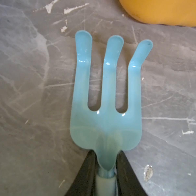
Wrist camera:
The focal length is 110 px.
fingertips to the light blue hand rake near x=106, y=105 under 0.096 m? Yes.
